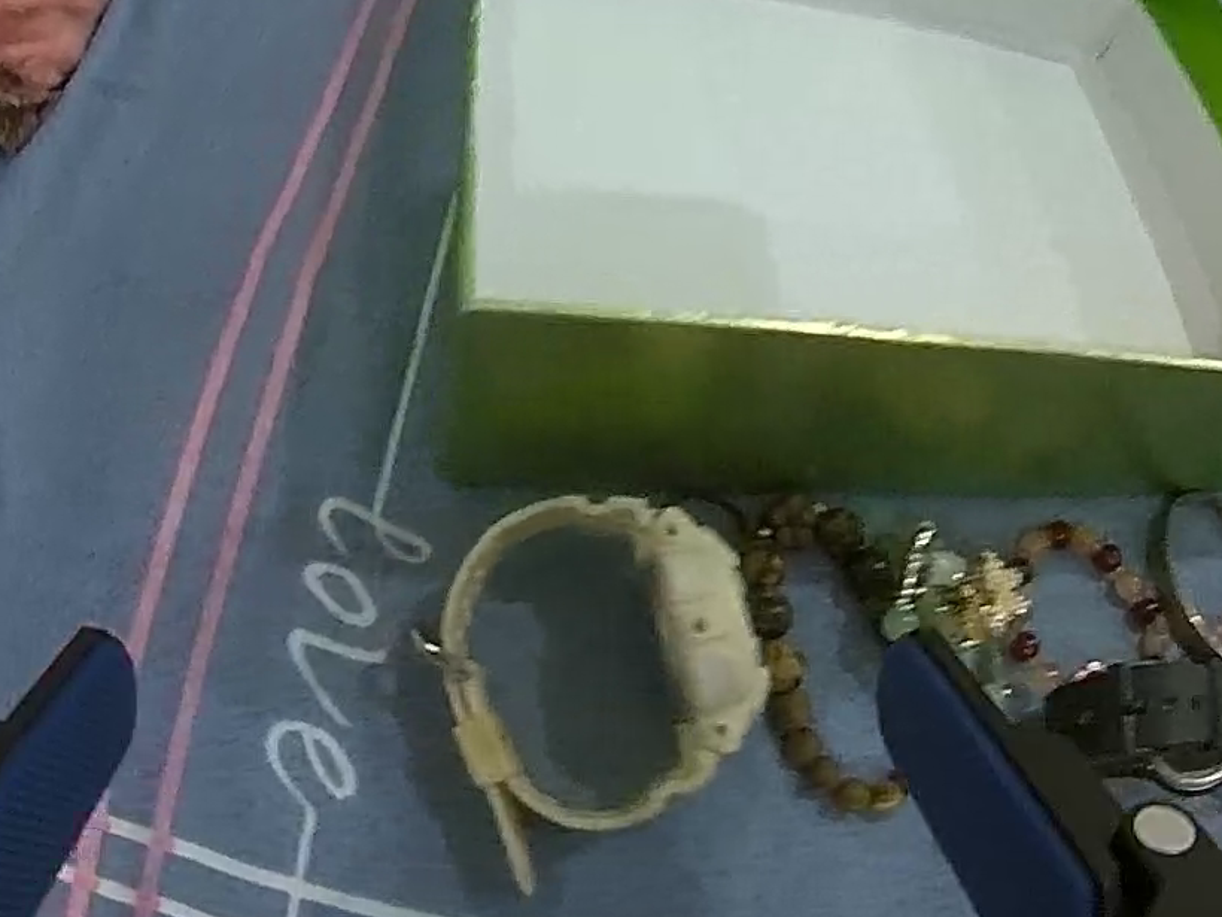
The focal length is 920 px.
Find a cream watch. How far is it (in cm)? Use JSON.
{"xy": [696, 582], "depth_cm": 15.9}
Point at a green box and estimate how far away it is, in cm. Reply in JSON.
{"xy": [878, 164], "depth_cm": 26.9}
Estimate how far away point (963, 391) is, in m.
0.166
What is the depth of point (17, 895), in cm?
7.2
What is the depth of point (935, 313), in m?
0.243
